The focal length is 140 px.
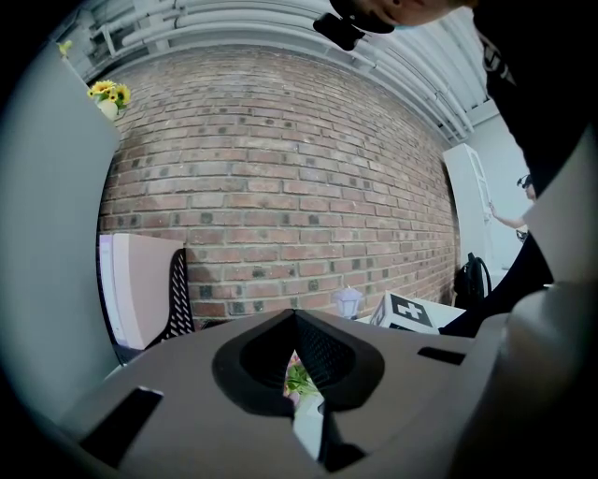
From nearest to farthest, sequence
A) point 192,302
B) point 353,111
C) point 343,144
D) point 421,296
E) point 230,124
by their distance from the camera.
point 192,302 < point 230,124 < point 343,144 < point 353,111 < point 421,296

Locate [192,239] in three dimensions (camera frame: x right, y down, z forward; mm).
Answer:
(-328, 5, 385)

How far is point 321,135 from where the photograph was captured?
1.786 feet

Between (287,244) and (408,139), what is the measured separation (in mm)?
1234

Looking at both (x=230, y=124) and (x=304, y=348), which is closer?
(x=304, y=348)

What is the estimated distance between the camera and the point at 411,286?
654mm

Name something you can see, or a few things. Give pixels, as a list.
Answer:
- flowers [297, 379]

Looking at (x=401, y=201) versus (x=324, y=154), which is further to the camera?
(x=401, y=201)

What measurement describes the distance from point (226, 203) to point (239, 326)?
0.44 meters

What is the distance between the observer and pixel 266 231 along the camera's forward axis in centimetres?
45.2

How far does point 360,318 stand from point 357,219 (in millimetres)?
430

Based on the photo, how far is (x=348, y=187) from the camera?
1.836 feet

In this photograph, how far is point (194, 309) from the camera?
369 mm

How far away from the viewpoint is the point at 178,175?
0.38m

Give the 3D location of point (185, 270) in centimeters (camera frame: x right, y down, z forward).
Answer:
(-34.4, 10.0, 36.2)

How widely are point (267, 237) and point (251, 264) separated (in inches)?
3.98

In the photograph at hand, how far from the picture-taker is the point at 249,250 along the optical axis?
0.43 metres

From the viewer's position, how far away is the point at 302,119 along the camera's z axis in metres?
0.52
